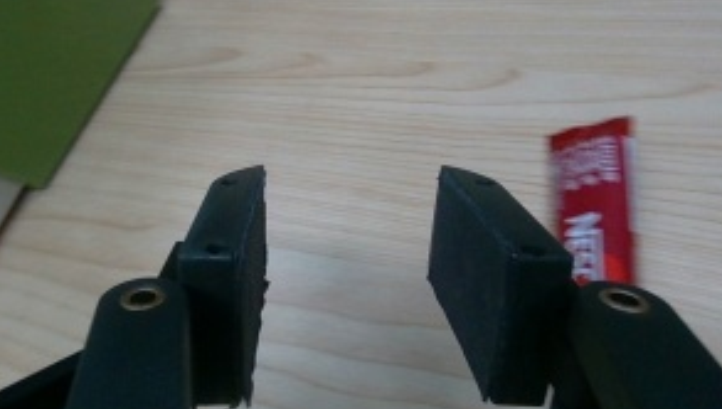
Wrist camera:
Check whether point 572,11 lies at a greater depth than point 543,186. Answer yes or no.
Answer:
yes
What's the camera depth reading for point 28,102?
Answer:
approx. 175 millimetres
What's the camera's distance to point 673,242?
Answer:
approx. 173 millimetres
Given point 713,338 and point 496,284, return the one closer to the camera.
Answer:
point 496,284
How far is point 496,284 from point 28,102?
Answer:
approx. 173 millimetres
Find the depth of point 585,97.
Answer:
approx. 209 millimetres
